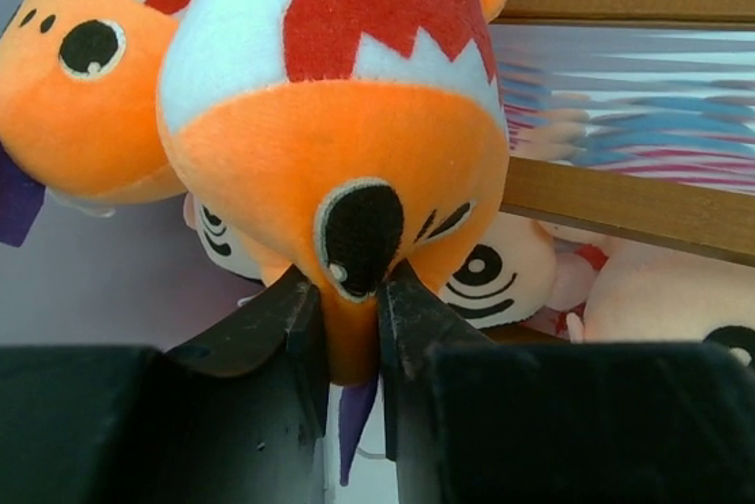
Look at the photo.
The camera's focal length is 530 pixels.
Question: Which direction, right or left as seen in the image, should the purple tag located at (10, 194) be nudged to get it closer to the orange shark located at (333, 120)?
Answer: right

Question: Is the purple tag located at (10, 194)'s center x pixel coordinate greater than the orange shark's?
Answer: no

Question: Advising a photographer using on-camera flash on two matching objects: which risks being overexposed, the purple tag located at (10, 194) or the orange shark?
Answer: the orange shark

